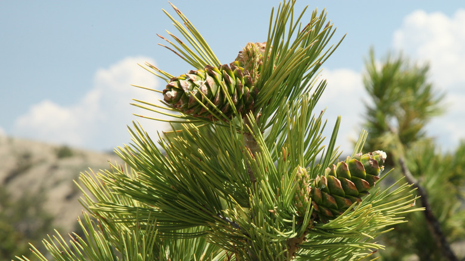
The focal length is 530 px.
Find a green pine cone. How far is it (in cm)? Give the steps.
Pixel: (211, 92)
Edge pixels: (164, 95), (256, 88)
Size in pixels = √((256 - 164)² + (95 - 88)²) = 92 px
Real size ≈ 9.0 cm
Distance from the camera = focal length × real size / size in pixels = 530 × 9.0 / 92 = 51.8 cm
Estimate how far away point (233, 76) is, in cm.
53.0
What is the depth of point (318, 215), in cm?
52.8
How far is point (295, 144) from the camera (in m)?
0.53
